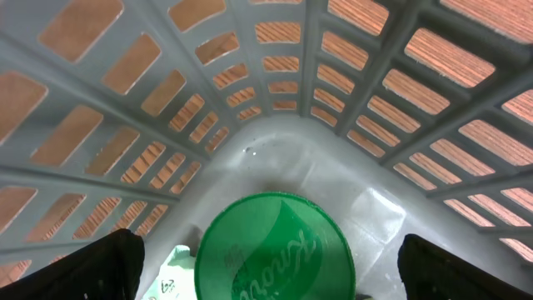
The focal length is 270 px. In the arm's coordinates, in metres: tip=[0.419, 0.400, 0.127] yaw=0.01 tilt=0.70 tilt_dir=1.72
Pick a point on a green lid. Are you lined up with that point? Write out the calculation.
Green lid: at (275, 254)
Going straight down, the gripper lands at: (270, 241)
Gap right in the image ~ 0.002 m
Gap up in the image ~ -0.006 m
Image right, in the arm's axes = (cos(yaw), sin(yaw)) = (cos(0.01), sin(0.01)) = (1.000, 0.010)
Image up, in the arm's axes = (-sin(yaw), cos(yaw)) = (-0.010, 1.000)
Move = gap right * image right + gap up * image up = 0.002 * (1.000, 0.010) + (-0.006) * (-0.010, 1.000) = (0.002, -0.006) m
New position = tip + move = (0.419, 0.400) + (0.002, -0.006) = (0.421, 0.394) m
Distance to move = sqrt(0.002**2 + (-0.006)**2) = 0.006 m
Lined up (within 0.02 m)? 0.006 < 0.02, so yes
